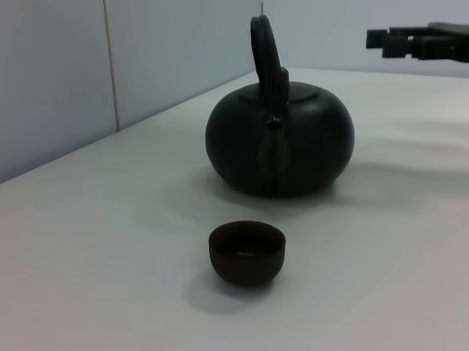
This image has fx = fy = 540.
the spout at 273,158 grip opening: 25 millimeters
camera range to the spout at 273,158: 445 millimeters
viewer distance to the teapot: 436 millimeters
